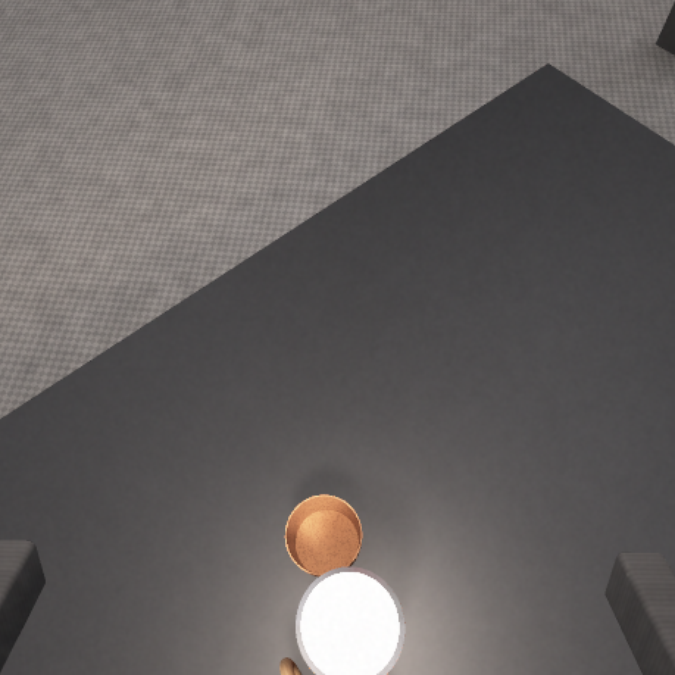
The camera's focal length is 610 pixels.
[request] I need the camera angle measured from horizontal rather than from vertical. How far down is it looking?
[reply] 62°
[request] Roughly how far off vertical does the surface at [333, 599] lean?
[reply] 90°
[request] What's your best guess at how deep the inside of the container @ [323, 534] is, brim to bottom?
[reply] 4.0 cm
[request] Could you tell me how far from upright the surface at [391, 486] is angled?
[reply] 90°
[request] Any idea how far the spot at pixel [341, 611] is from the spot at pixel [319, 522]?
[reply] 13.3 cm
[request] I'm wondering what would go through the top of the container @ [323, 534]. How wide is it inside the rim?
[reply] 6.2 cm
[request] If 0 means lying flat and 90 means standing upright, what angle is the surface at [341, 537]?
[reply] 0°
